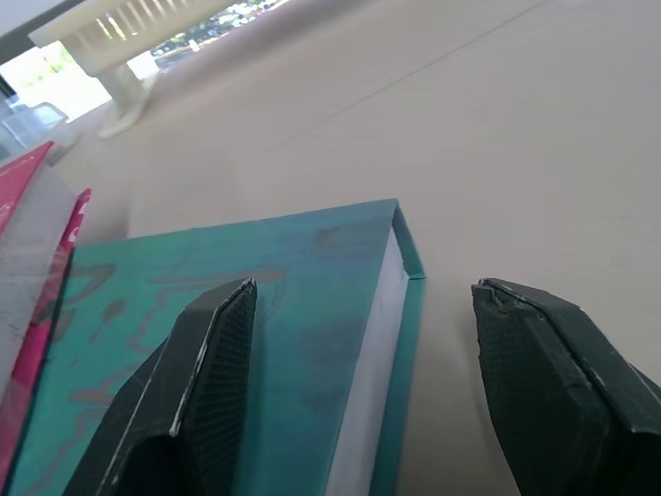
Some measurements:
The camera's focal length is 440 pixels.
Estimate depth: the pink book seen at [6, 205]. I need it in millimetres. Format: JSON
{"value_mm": 169}
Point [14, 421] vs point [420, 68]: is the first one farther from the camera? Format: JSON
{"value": false}
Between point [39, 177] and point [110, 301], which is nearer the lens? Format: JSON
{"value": "point [110, 301]"}
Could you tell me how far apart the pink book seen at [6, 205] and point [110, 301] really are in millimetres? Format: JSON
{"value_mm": 67}
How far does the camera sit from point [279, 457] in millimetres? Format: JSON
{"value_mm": 79}
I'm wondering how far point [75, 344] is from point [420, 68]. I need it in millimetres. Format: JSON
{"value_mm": 216}
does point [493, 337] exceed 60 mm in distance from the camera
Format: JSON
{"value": true}
